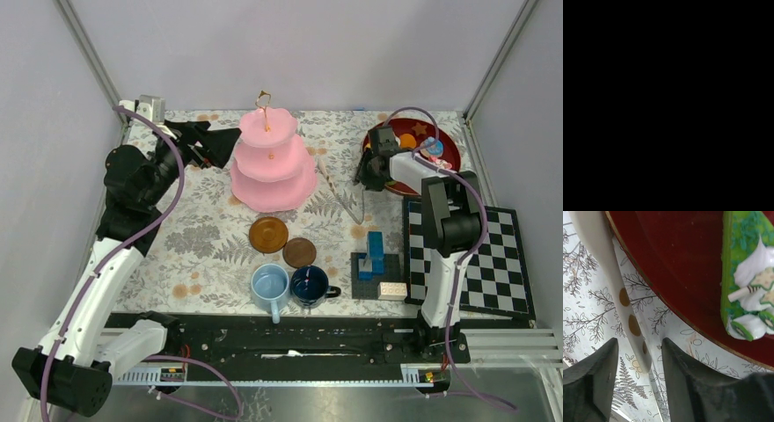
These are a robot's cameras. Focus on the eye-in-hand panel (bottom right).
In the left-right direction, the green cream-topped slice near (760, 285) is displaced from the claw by 53 millimeters right.
